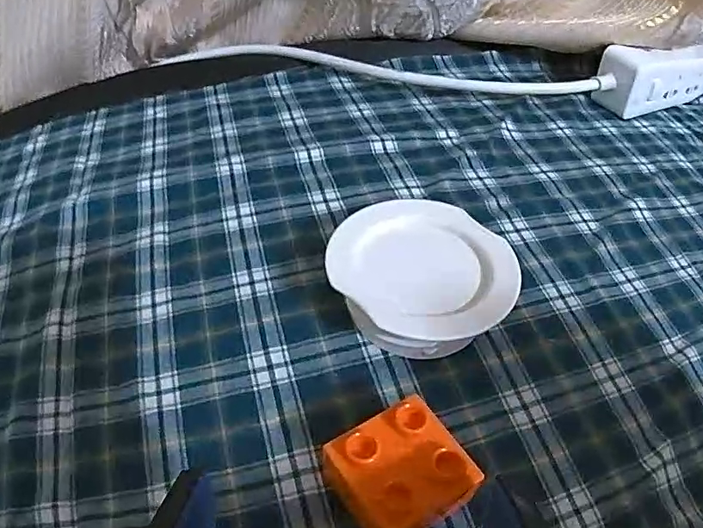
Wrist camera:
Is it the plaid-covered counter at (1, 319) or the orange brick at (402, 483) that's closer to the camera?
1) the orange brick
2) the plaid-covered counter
1)
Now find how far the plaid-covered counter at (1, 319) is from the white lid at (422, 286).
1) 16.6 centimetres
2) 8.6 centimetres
1)
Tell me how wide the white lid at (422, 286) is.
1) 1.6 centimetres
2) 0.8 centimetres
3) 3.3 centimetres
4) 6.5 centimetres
4)
